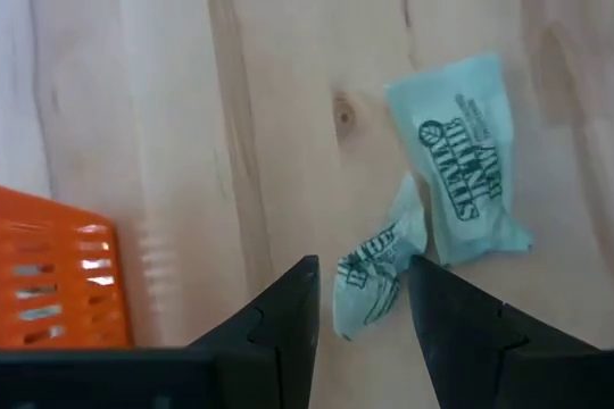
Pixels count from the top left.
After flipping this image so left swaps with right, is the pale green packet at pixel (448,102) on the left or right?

left

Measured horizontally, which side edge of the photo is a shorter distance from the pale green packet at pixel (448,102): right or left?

right

